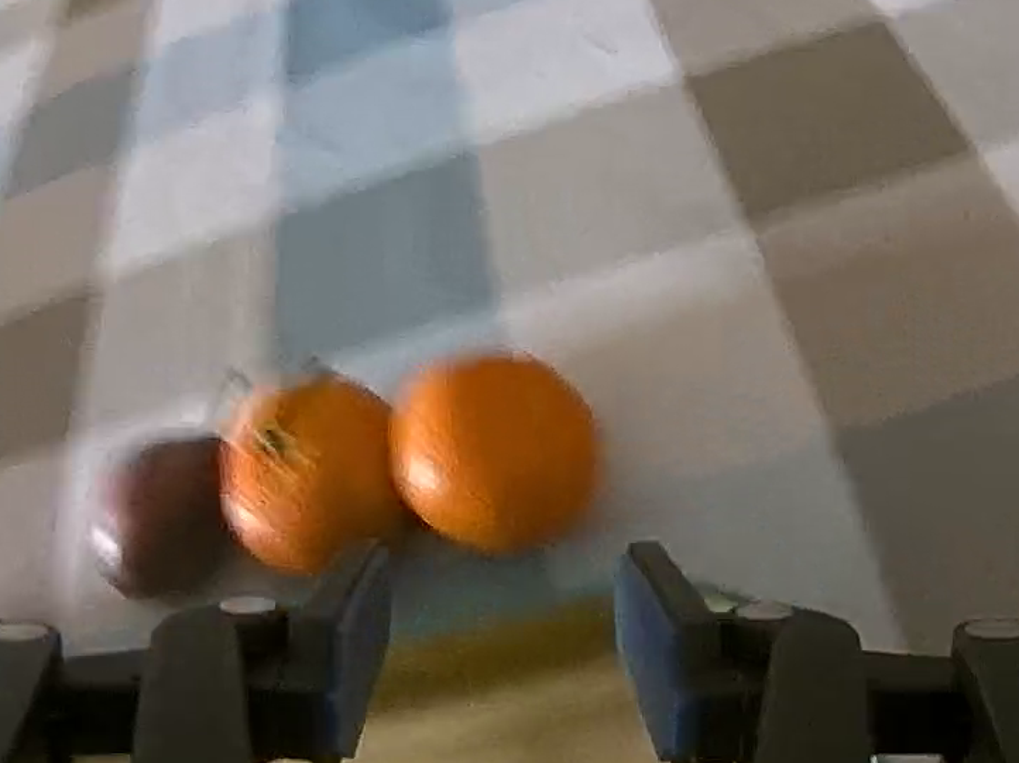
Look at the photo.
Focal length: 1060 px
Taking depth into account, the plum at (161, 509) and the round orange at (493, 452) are 8cm apart.
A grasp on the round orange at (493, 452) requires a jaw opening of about 4cm.
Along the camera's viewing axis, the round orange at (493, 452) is 20cm out.
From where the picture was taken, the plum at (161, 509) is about 22cm away.
